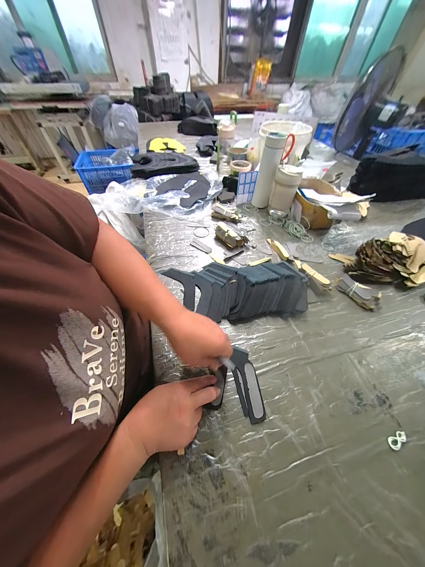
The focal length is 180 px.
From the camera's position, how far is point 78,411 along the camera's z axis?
192mm

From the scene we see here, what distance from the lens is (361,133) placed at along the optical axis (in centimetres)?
102.2

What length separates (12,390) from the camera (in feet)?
0.495

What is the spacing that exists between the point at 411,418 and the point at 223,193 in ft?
2.592

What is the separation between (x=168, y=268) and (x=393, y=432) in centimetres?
53.8

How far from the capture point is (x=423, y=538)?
0.218 m

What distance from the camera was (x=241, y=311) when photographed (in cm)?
39.9

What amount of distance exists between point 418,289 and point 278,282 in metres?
0.375

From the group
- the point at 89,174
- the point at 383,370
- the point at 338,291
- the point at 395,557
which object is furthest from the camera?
the point at 89,174

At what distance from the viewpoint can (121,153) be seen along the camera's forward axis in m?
1.521

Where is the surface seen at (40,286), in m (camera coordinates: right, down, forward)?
(-0.163, 0.003, 0.170)

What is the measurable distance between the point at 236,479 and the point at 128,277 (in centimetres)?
32.2

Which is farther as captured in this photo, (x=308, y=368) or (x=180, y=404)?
(x=308, y=368)

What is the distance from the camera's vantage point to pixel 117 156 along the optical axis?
60.24 inches

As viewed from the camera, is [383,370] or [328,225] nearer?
[383,370]

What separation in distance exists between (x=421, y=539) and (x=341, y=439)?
0.348 feet

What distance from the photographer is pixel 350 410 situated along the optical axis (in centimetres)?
30.1

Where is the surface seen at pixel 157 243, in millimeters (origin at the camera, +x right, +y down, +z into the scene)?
(-174, -124, 561)

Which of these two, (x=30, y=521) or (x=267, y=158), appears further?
(x=267, y=158)

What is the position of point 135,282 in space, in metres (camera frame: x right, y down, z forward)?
(-0.113, -0.001, 0.264)

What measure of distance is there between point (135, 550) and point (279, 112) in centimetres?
145.6

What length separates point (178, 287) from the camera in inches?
18.01

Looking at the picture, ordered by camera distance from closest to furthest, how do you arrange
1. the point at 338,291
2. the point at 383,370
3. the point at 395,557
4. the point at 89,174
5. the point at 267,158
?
the point at 395,557 < the point at 383,370 < the point at 338,291 < the point at 267,158 < the point at 89,174
